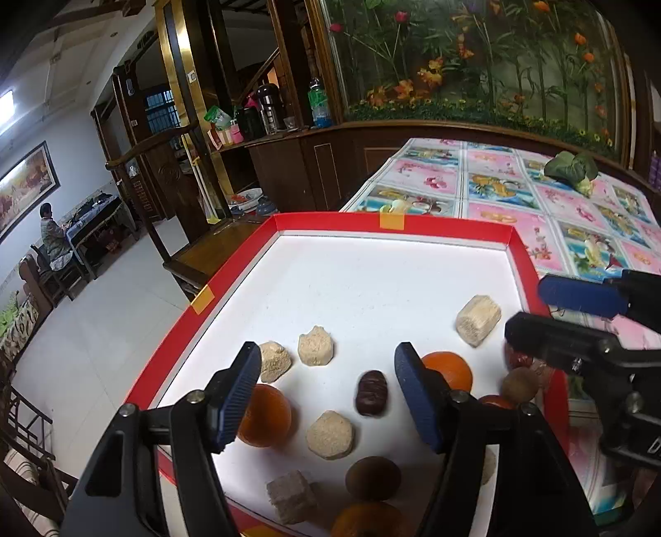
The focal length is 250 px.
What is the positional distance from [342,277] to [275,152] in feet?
4.78

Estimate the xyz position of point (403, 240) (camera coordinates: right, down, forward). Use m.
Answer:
(0.075, -0.039, 0.244)

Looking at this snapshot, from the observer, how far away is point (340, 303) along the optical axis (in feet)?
0.64

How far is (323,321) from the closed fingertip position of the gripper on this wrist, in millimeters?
55

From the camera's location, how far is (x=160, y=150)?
2.526 feet

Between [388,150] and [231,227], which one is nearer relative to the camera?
[231,227]

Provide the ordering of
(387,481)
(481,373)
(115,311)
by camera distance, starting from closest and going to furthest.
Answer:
(387,481)
(481,373)
(115,311)

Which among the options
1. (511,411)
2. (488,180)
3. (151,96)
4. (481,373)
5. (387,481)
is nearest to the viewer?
(511,411)

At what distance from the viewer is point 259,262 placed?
0.26 m

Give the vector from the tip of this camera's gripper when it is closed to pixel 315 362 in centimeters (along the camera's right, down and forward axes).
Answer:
(-0.7, 1.7, 2.2)

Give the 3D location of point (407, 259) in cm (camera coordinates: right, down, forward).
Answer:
(7.2, -1.8, 22.3)

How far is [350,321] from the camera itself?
18.1 centimetres

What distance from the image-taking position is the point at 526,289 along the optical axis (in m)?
0.15

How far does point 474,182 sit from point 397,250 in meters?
0.27

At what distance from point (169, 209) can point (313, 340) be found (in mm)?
3629

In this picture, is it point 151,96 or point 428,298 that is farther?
point 151,96

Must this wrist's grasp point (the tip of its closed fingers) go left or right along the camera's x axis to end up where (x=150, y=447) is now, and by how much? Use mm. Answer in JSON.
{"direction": "left", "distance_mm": 61}

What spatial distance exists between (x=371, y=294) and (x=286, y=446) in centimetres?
12.7

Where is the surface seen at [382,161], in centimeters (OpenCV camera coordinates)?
(31.0, -66.9, 131.7)

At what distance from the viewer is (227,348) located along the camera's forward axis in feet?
0.59

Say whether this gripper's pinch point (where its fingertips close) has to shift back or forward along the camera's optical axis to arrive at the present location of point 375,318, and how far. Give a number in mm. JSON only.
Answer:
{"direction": "forward", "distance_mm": 48}

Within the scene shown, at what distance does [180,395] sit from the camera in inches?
6.01

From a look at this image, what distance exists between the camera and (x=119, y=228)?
2700 mm

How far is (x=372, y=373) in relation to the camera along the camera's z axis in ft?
0.43

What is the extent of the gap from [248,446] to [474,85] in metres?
1.54

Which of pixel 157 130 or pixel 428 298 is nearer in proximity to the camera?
pixel 428 298

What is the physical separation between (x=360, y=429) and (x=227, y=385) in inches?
3.08
